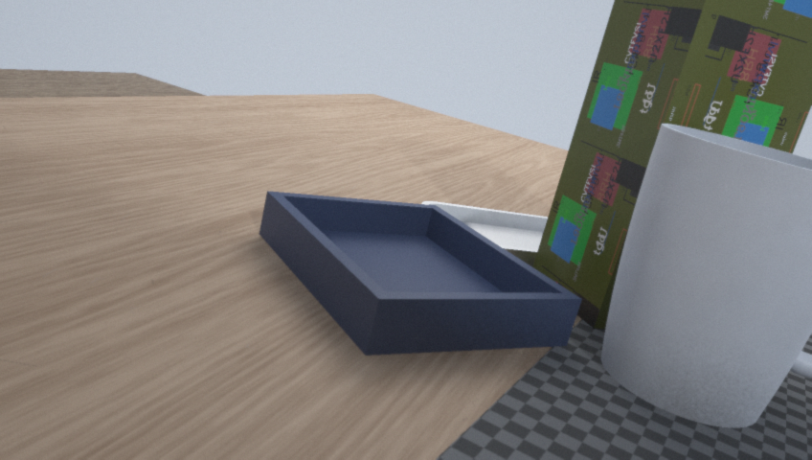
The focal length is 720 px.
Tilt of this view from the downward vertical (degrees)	74
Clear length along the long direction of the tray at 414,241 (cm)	11.5
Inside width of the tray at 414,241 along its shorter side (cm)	9.3
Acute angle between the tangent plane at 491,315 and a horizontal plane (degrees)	90
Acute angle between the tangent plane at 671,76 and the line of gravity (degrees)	0
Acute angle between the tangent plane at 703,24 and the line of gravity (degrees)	1
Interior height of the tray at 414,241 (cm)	1.7
